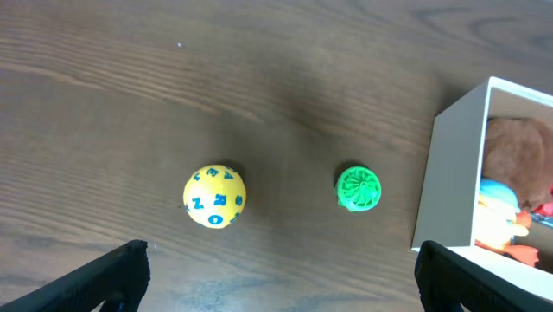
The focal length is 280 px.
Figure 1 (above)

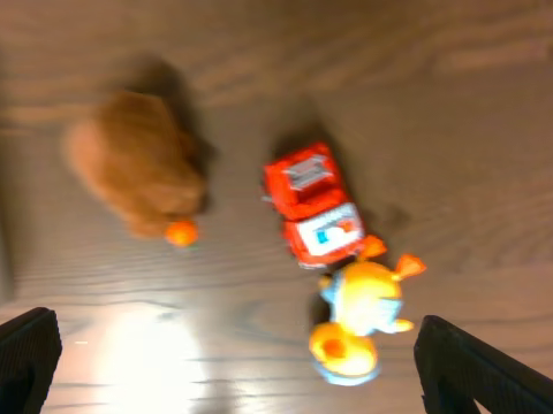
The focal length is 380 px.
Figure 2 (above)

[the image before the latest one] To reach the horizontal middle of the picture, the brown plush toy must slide left.
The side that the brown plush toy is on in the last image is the left.
